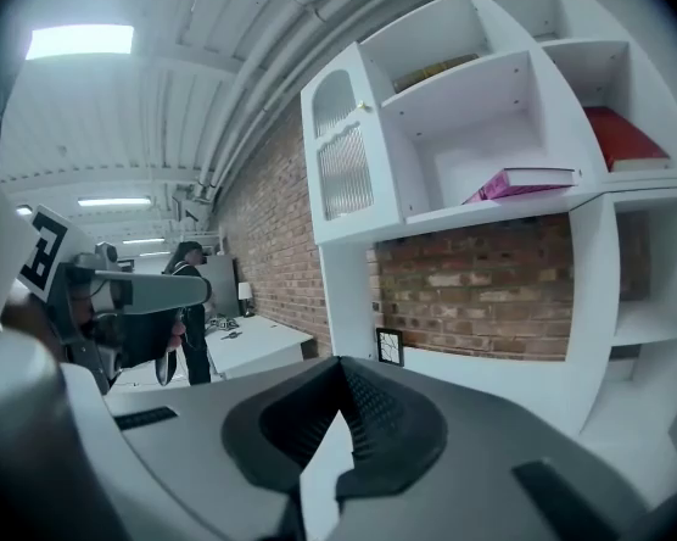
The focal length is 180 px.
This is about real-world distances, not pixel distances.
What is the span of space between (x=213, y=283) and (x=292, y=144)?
187.9cm

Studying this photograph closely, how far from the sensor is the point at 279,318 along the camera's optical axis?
157.7 cm

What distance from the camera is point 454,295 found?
1.943ft

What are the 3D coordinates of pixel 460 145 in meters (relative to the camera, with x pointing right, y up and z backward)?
(0.382, 0.393, -0.448)

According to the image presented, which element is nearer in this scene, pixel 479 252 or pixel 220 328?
pixel 479 252

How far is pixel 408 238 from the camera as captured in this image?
0.693m

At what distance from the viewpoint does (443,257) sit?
60.6 cm

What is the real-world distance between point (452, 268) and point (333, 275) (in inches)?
16.62

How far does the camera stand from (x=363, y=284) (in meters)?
0.736

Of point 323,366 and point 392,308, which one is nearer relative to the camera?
point 323,366

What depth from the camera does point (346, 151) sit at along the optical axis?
46.5cm

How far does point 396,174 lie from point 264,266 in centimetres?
153.0

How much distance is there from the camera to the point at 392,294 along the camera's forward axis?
0.772 metres

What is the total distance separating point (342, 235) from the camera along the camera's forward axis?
503 mm

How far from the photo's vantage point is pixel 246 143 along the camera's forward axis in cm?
161.3

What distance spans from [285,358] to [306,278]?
0.532 metres

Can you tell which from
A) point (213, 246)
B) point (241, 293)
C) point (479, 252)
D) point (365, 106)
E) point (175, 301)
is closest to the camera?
point (175, 301)

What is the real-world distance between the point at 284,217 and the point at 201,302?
1.284 meters

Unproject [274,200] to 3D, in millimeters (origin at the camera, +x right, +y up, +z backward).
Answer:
(-522, 569, -1412)

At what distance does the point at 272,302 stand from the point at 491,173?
5.684 ft

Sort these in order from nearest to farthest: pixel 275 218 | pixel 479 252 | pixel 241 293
pixel 479 252
pixel 275 218
pixel 241 293

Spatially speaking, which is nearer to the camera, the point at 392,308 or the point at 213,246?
the point at 392,308

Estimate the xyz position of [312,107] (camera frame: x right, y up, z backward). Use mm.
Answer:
(-98, 585, -535)
